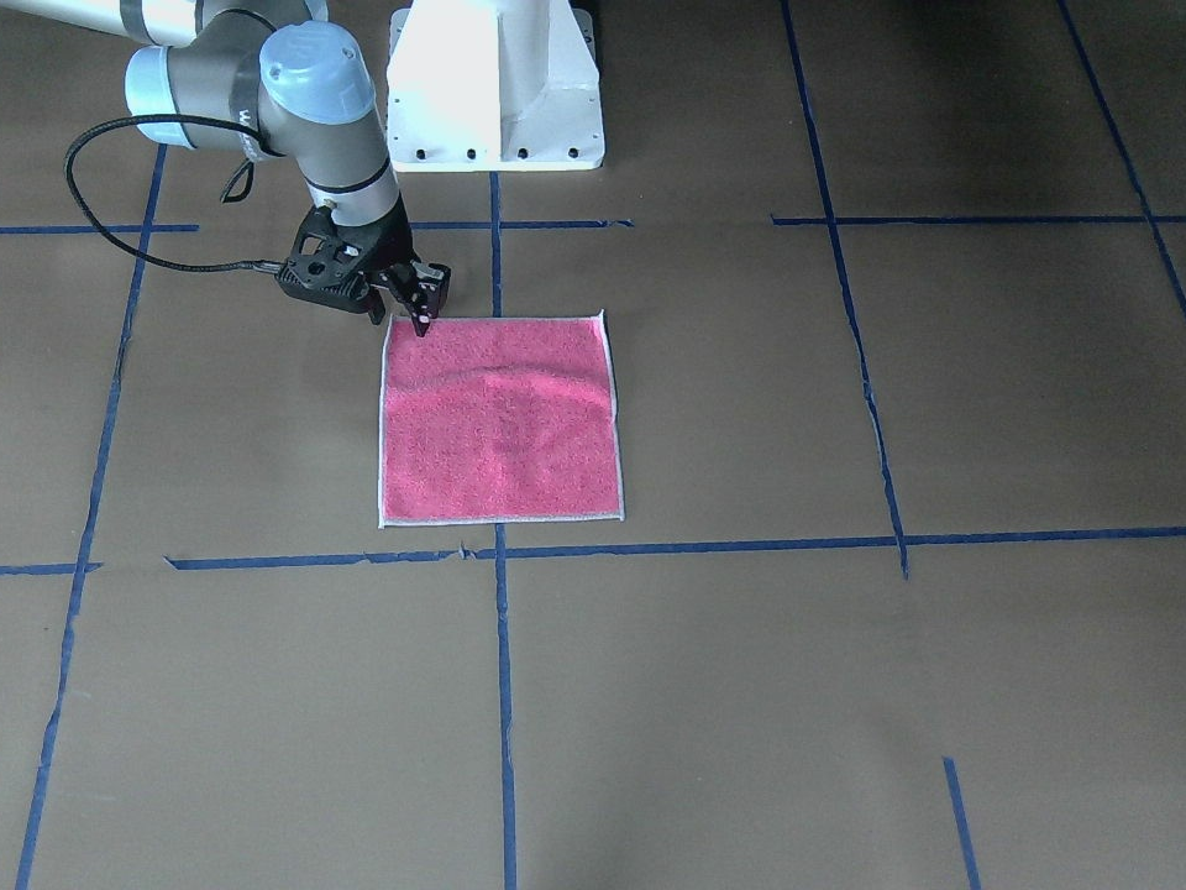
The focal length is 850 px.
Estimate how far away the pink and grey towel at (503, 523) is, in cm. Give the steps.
Edge pixels: (381, 528), (625, 518)
Real size ~ 24.2 cm
Size in the image = sqrt((625 - 381)**2 + (528 - 518)**2) = 244 px
Depth = focal length * real size / size in the image = 850 * 24.2 / 244 = 84.3 cm
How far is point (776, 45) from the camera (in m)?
1.134
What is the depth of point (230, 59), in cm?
65.7
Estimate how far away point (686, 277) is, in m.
0.977
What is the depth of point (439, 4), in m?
0.944
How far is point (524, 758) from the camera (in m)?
0.756
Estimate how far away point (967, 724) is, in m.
0.783
